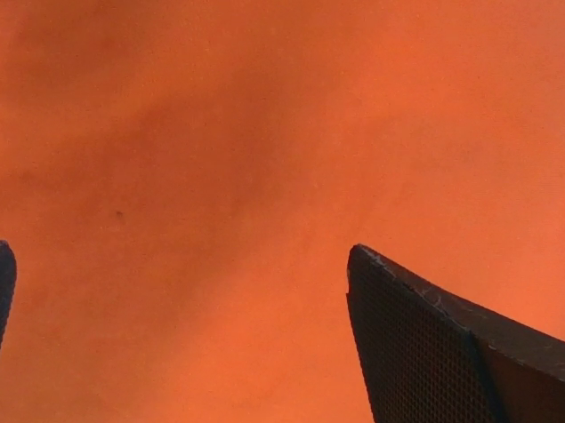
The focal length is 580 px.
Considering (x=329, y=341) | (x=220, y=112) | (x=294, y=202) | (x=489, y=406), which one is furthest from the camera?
(x=329, y=341)

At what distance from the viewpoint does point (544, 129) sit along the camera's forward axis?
344 mm

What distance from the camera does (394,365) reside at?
12.1 centimetres

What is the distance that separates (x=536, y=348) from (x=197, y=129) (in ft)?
0.611

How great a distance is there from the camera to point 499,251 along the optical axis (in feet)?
1.191

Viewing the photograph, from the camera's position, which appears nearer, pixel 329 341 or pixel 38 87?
pixel 38 87

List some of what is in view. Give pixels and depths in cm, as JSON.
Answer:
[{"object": "orange t-shirt", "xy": [300, 96], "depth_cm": 27.0}]

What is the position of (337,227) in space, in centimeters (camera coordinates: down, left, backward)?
(0.8, -2.6, -30.5)

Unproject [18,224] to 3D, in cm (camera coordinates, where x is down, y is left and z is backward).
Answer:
(0.6, 11.2, -23.0)

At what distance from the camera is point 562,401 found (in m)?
0.072

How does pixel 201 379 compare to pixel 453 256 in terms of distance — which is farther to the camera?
pixel 453 256

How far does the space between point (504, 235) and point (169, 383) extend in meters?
0.210

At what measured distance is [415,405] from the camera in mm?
111

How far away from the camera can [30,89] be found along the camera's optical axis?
21.4cm

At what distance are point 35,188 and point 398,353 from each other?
0.170 metres

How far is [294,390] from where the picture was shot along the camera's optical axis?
33.2 centimetres

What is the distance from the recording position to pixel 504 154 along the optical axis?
0.338 m

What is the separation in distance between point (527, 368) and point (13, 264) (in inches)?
4.57
